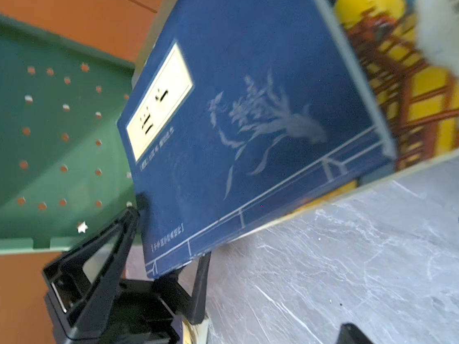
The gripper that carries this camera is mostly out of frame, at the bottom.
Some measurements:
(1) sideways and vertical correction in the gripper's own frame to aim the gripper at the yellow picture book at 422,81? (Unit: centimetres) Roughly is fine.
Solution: 6 cm to the right and 8 cm up
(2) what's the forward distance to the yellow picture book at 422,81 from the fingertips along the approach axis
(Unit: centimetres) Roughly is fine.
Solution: 3 cm
